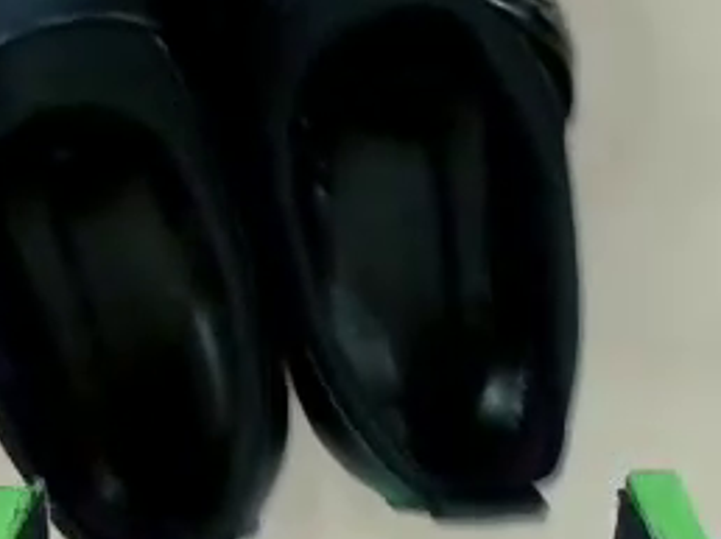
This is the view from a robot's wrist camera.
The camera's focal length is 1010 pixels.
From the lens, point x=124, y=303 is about 0.196 meters away.
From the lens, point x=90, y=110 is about 0.175 meters away.
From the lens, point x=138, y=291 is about 0.195 meters away.
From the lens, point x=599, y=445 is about 0.319 meters away.
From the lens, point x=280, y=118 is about 0.186 meters away.
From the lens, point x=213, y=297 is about 0.194 meters away.
